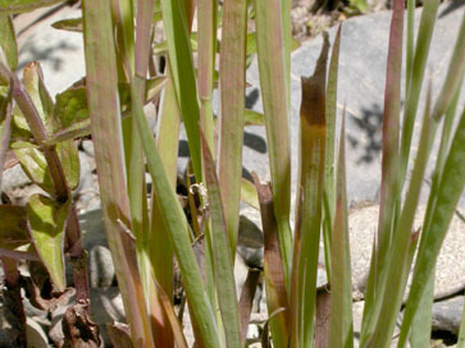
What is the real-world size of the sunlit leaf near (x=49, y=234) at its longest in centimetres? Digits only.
4.3
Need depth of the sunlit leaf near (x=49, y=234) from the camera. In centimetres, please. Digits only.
48.6
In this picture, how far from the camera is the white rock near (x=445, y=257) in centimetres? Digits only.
72.5
